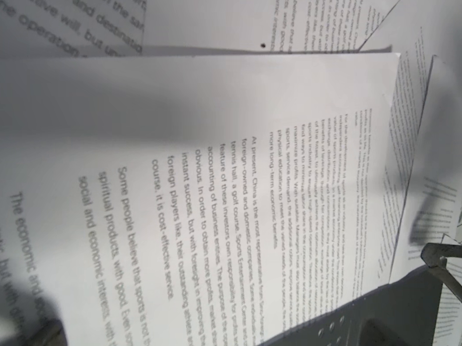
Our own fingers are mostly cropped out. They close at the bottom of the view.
How do I reposition the tool tip sideways and up or down so it's aimed at the paper located at 145,198?
left by 23 mm and up by 28 mm

If the gripper moves 70 mm in the direction it points, is it still short of the paper located at 145,198, or not?
no

